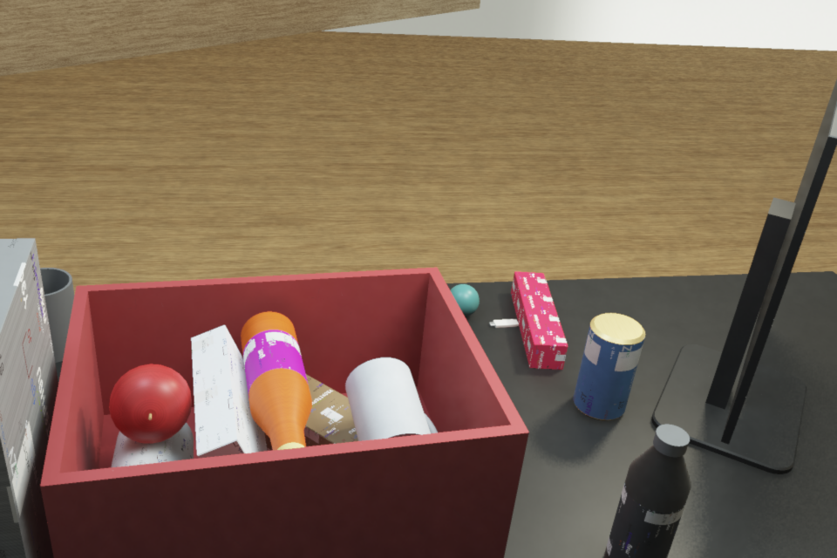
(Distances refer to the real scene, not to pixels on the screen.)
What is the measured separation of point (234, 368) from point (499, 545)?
1.025 ft

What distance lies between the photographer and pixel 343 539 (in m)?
0.738

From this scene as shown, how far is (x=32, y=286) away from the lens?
2.306ft

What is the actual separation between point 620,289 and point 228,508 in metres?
0.819

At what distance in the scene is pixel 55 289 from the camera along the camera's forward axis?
3.446ft

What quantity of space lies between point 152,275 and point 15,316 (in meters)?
1.813

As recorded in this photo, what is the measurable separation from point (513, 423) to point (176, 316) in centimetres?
40.1

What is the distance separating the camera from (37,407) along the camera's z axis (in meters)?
0.702

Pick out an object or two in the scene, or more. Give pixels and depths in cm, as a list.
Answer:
- monitor (770, 388): 110.0 cm
- plug (504, 323): 119.1 cm

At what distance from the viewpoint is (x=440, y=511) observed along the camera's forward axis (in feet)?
2.466

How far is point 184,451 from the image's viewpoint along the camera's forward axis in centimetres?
80.3

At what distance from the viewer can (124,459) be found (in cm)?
76.5

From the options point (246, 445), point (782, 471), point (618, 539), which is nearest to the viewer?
point (246, 445)

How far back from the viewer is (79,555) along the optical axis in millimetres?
669

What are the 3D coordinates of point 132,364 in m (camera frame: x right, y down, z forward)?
(-0.321, 0.096, 0.924)

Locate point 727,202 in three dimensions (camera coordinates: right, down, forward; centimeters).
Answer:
(122.3, -30.2, 325.3)

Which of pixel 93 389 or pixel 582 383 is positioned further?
pixel 582 383
